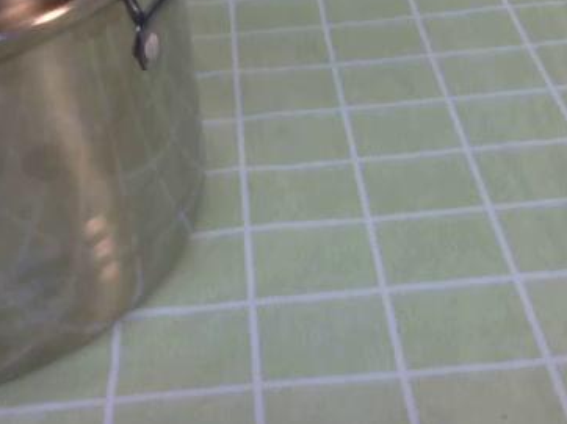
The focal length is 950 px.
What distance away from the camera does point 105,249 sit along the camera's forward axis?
30.3 centimetres

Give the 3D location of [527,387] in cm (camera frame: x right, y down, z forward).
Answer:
(7.6, 5.5, 29.7)

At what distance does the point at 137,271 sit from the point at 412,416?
103 mm

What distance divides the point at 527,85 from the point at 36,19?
0.248 m

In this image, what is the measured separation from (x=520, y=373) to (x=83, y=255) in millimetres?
143

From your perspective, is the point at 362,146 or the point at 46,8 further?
the point at 362,146

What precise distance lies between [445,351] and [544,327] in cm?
3.5

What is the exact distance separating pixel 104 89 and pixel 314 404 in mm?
115

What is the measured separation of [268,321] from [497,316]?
0.077 meters

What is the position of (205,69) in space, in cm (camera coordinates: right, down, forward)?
(-3.6, -6.6, 43.7)

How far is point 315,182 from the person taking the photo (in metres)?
0.376

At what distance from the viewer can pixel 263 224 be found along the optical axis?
0.357 m

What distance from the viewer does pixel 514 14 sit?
466 millimetres

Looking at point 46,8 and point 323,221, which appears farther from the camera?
point 323,221

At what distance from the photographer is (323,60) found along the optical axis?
0.441 metres

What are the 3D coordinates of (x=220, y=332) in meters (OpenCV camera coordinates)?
(-0.021, 0.040, 0.318)

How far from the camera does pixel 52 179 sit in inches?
10.81

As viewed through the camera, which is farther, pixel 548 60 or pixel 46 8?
pixel 548 60

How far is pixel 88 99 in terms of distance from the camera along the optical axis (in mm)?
272

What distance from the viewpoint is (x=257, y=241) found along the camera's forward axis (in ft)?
1.149

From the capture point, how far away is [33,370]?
307mm
